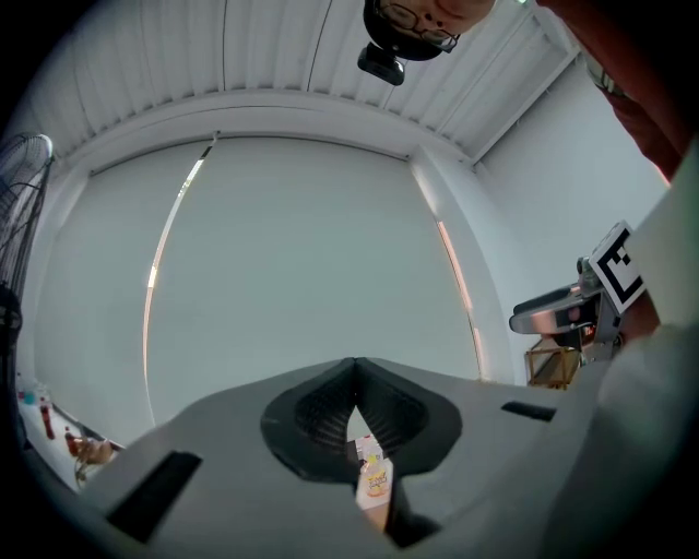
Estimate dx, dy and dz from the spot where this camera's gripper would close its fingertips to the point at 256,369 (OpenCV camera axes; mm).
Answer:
(-353, 299, 415)

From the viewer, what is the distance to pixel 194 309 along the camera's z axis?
1.711ft

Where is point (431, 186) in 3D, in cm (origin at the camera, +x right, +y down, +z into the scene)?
(70.4, -75.5, 119.5)

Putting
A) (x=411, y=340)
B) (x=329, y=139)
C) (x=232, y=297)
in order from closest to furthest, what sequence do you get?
(x=232, y=297) → (x=411, y=340) → (x=329, y=139)

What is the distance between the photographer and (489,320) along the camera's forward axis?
81.0 centimetres

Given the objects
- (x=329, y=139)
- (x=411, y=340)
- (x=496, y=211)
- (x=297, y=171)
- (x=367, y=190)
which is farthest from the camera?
(x=496, y=211)

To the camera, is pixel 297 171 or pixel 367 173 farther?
pixel 367 173

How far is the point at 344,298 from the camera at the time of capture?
2.392ft

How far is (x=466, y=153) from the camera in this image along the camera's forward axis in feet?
4.907

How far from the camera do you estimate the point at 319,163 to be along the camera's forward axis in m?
1.012

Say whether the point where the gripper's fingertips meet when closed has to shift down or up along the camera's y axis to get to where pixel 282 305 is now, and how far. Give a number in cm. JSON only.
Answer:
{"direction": "down", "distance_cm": 6.5}

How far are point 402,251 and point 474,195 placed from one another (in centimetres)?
107.0

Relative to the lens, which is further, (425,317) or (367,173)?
(367,173)

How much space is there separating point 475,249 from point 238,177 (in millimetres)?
1535

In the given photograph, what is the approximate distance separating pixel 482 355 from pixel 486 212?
1203mm

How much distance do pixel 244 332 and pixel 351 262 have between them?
56.1 centimetres

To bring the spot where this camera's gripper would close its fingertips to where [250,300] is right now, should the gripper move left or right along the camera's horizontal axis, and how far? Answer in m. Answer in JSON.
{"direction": "left", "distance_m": 0.401}

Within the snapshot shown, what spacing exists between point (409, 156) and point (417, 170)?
229 mm

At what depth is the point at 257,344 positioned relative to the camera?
55.9cm

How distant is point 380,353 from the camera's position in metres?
0.689

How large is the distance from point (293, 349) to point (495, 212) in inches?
81.23

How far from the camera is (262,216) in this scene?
2.456 feet

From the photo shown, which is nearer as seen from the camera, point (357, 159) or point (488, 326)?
point (488, 326)

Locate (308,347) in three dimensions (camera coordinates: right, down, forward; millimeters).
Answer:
(-156, 284, 613)

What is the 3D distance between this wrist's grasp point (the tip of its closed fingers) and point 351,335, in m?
0.604

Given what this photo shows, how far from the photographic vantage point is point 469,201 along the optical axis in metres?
1.100

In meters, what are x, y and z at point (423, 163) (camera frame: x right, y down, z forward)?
(0.681, -1.023, 1.245)
